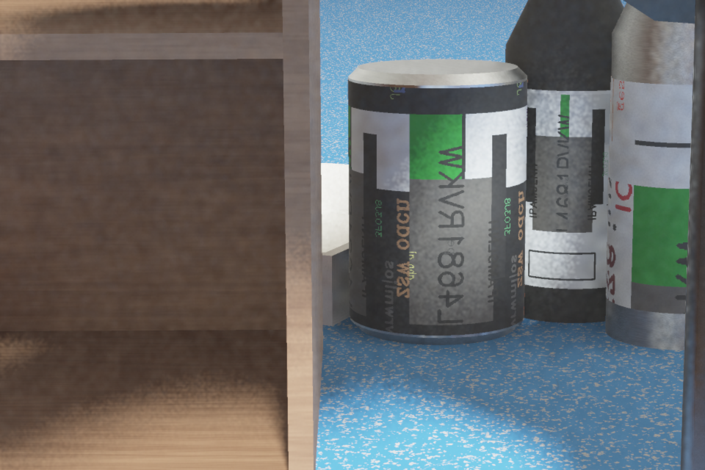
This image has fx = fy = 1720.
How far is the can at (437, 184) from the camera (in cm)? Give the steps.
Actual size: about 12.0 cm
Endpoints: (437, 59), (437, 344)
Size in pixels = 344 - 59 = 285 px
Distance from the camera = focal length * actual size / size in pixels = 1720 * 12.0 / 285 = 72.4 cm
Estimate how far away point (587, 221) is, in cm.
72.5
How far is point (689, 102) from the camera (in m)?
0.67
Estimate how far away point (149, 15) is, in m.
0.57
